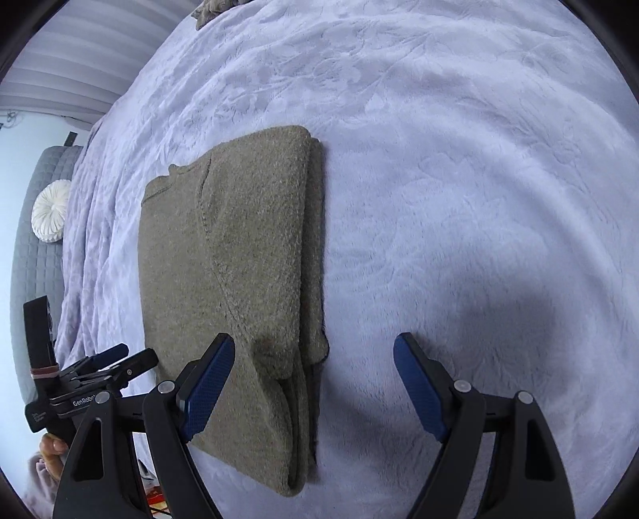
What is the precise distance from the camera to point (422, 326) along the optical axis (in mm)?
112

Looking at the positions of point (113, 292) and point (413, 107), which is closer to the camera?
point (413, 107)

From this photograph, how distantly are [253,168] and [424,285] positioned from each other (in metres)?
0.130

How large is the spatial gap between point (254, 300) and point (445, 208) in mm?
120

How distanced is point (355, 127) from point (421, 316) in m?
0.126

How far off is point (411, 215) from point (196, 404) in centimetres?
13.1

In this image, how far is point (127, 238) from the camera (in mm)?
343

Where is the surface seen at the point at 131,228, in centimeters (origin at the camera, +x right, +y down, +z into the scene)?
(-31.0, -7.5, 33.4)

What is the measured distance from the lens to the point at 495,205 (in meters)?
0.098

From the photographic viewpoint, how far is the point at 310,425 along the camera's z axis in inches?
5.35

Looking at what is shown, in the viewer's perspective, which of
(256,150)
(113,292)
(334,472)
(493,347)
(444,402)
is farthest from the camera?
(113,292)

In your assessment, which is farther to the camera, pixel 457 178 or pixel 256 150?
pixel 256 150

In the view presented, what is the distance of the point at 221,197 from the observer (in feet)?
0.549

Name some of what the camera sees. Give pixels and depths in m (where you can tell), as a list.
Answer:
- round white cushion (50, 215)
- grey quilted headboard (28, 255)
- blanket (459, 179): 0.109 m

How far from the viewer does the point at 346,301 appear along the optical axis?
13.5cm

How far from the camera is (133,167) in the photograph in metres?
0.346

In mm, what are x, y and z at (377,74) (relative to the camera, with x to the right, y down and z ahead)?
(48, -147, 134)

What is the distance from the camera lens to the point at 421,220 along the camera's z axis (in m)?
0.118
